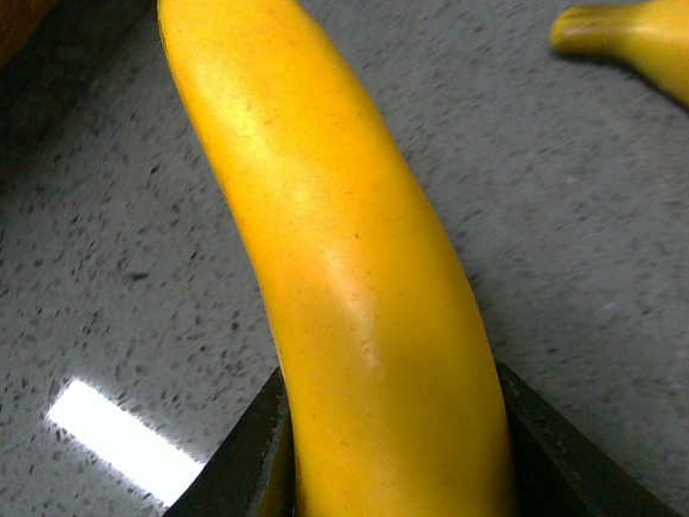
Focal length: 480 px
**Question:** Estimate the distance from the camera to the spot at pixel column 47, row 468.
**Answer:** 126 mm.

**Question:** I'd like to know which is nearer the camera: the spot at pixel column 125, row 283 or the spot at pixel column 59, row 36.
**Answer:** The spot at pixel column 125, row 283.

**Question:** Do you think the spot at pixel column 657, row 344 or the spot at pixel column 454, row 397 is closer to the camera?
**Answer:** The spot at pixel column 454, row 397.

